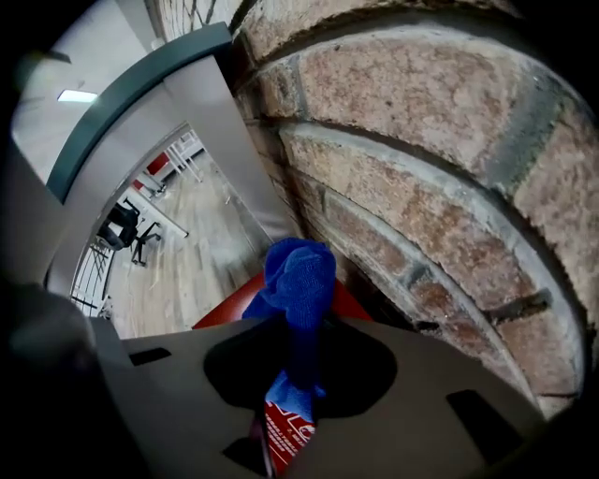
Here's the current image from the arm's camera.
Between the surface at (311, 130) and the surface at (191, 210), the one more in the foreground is the surface at (311, 130).
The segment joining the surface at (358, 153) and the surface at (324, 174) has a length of 5.0 cm.
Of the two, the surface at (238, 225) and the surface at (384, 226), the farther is the surface at (238, 225).
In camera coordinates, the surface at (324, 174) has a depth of 12.5 cm.
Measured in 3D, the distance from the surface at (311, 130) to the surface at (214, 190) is 186.1 cm.
